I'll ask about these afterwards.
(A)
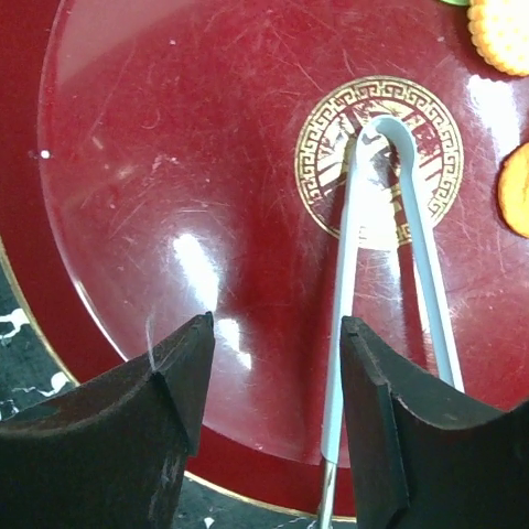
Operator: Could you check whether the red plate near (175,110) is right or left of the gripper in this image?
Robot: left
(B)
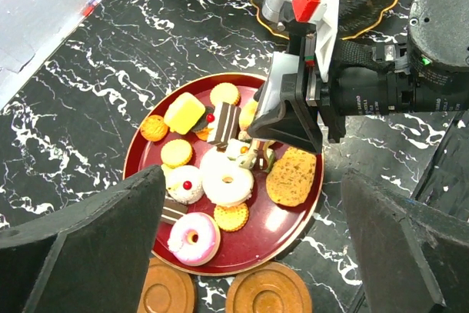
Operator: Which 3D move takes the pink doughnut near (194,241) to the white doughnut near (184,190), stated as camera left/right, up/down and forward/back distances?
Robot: left: 1.4cm, up: 7.0cm, forward: 0.5cm
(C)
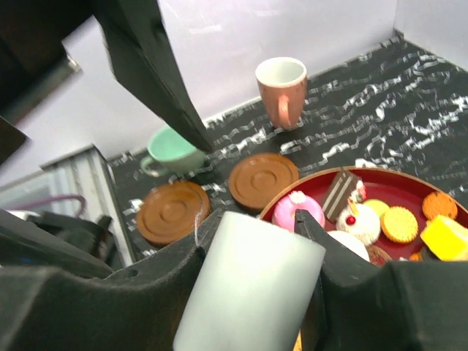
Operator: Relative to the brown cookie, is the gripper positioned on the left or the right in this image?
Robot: left
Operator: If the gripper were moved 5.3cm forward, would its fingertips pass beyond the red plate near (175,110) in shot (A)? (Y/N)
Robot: N
